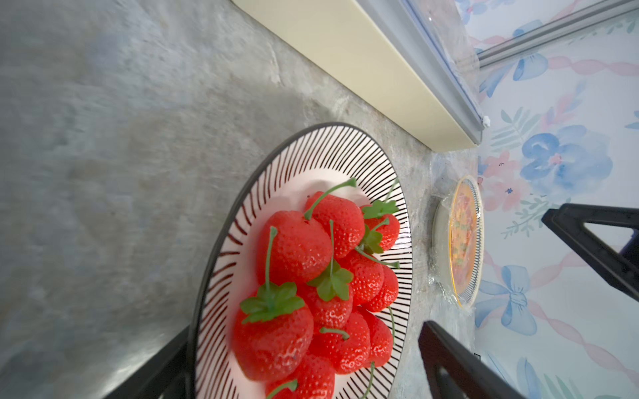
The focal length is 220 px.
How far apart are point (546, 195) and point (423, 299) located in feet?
1.436

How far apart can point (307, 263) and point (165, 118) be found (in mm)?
99

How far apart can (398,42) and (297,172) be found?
0.114 meters

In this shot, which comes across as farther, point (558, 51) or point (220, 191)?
point (558, 51)

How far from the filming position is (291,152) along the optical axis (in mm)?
120

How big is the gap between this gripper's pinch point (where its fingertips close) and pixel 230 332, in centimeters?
4.2

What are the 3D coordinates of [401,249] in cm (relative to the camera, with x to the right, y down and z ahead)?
(8.6, 4.3, 22.2)

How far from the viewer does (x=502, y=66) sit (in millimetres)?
595

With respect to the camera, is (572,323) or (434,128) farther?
(572,323)

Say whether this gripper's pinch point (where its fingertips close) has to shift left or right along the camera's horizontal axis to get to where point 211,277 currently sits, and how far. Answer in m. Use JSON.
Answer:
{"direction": "left", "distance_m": 0.036}

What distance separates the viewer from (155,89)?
0.358ft

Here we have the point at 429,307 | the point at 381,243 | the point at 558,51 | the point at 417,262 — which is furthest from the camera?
the point at 558,51

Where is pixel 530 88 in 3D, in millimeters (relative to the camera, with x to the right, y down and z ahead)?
(531, -265, 549)

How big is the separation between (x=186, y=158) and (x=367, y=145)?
11.7 centimetres

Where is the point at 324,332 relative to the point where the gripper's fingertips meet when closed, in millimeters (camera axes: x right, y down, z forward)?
(6, 20, 35)

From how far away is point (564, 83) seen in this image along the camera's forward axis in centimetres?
50.8

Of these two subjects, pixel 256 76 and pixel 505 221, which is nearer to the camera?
pixel 256 76

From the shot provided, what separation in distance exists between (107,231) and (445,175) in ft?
1.457

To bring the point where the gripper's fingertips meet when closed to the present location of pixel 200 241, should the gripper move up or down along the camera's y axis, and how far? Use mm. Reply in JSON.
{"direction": "up", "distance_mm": 31}

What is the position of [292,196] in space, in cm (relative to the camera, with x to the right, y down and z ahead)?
(-1.4, -0.4, 14.1)

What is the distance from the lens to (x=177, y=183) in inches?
4.53

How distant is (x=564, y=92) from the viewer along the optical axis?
507 mm

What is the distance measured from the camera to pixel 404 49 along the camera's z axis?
0.163m

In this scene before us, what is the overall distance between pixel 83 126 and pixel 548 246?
2.457 feet

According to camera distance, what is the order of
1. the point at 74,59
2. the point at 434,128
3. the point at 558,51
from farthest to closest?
the point at 558,51, the point at 434,128, the point at 74,59

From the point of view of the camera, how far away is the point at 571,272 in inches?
18.50

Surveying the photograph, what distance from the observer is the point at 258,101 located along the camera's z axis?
0.481 ft
